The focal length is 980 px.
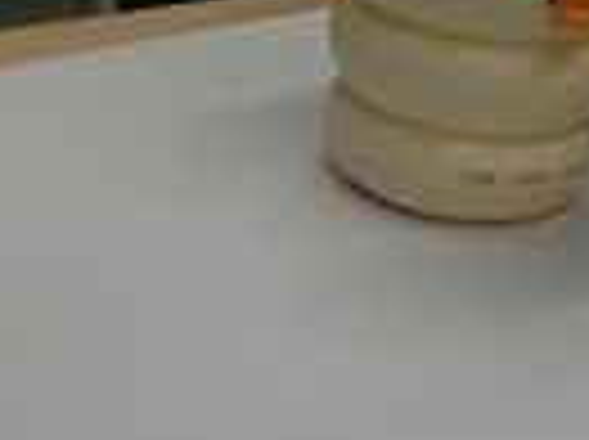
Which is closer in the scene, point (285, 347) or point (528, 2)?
point (285, 347)

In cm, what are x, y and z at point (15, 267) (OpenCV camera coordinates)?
(-8.5, 1.5, 29.9)

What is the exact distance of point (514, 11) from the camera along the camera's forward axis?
30.2cm

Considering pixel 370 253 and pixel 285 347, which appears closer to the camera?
pixel 285 347

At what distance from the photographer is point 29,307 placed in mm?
280

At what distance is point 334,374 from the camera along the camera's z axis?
264mm

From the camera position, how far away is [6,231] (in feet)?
1.039

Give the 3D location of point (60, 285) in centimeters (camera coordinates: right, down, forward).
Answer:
(-7.0, 2.0, 29.3)

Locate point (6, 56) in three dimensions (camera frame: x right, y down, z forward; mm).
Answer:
(-134, -75, 468)

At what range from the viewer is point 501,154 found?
32.7cm

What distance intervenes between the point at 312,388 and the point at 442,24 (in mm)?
125

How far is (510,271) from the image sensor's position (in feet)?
1.050

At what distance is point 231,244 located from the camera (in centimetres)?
32.1

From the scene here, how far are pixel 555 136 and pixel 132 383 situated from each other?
169 millimetres

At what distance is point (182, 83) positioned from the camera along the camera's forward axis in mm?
447

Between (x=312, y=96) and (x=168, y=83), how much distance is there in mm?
64

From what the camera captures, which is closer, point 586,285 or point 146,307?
point 146,307

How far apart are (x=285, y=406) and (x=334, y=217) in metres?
0.106

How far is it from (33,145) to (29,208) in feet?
0.162

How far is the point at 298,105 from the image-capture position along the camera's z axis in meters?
0.433

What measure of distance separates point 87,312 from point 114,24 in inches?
11.15
